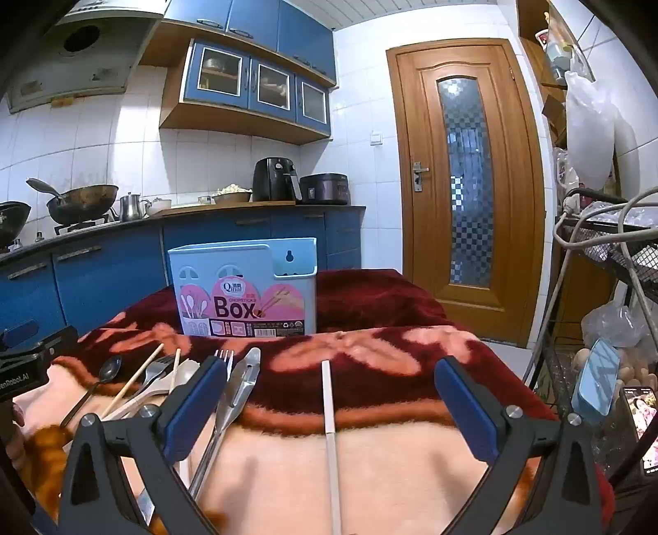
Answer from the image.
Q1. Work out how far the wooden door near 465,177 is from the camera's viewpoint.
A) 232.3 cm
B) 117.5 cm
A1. B

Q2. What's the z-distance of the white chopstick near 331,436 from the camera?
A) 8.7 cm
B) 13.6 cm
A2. B

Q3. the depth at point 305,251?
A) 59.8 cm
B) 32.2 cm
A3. B

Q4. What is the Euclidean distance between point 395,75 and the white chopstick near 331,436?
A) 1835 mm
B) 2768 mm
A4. A

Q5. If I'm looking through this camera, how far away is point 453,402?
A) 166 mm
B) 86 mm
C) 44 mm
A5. B

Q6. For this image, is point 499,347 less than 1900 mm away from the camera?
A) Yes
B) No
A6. A

